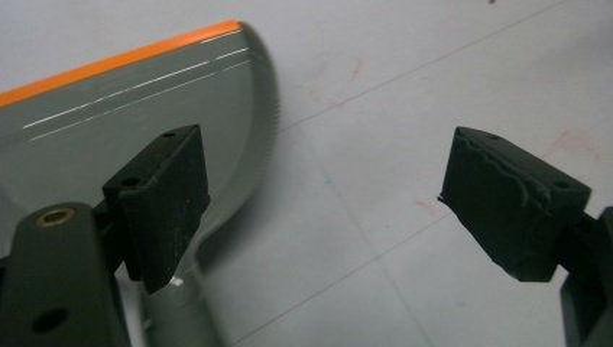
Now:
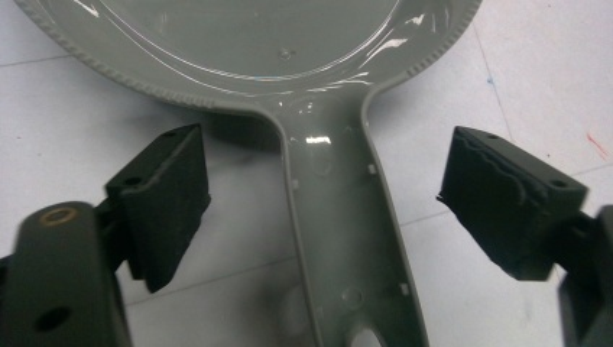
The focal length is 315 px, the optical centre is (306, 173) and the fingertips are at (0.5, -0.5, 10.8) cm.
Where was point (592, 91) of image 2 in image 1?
[411, 165]
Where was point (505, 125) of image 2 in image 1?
[347, 212]
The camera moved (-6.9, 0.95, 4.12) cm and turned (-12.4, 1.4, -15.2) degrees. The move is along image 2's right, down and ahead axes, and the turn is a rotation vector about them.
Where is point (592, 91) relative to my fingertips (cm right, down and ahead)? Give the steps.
In image 1: (411, 165)
Lens distortion: small
With the camera's turn undone = (411, 165) rotated by (12.4, -1.4, 15.2) degrees = (412, 124)
Parallax in x = 412 - 592 = -180 px
Pixels from centre = 412 - 306 = 106 px
Depth = (focal length * move right - pixels from centre * move ahead) / parallax = (315 * (-6.9) - 106 * 4.12) / (-180) = (-2173.5 - 436.72) / (-180) = -2610.22 / (-180) = 14.5 cm
Right of the camera = (x - centre x) * depth / focal length = (592 - 306) * 14.5 / 315 = 13.2 cm
Down from the camera = (y - centre y) * depth / focal length = (91 - 173) * 14.5 / 315 = -3.8 cm
From the fingertips = (right, down, depth) - fingertips = (13.2, -3.8, 14.5) - (0.5, -0.5, 10.8) = (12.7, -3.3, 3.7) cm
Would the fingertips close on that exact spot? no
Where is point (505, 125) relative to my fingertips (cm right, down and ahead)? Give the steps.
In image 1: (347, 212)
Lens distortion: small
With the camera's turn undone = (347, 212) rotated by (12.4, -1.4, 15.2) degrees = (336, 153)
Parallax in x = 336 - 505 = -169 px
Pixels from centre = 336 - 306 = 30 px
Depth = (focal length * move right - pixels from centre * move ahead) / parallax = (315 * (-6.9) - 30 * 4.12) / (-169) = (-2173.5 - 123.6) / (-169) = -2297.1 / (-169) = 13.6 cm
Right of the camera = (x - centre x) * depth / focal length = (505 - 306) * 13.6 / 315 = 8.6 cm
Down from the camera = (y - centre y) * depth / focal length = (125 - 173) * 13.6 / 315 = -2.1 cm
From the fingertips = (right, down, depth) - fingertips = (8.6, -2.1, 13.6) - (0.5, -0.5, 10.8) = (8.1, -1.6, 2.8) cm
Would the fingertips close on that exact spot? no
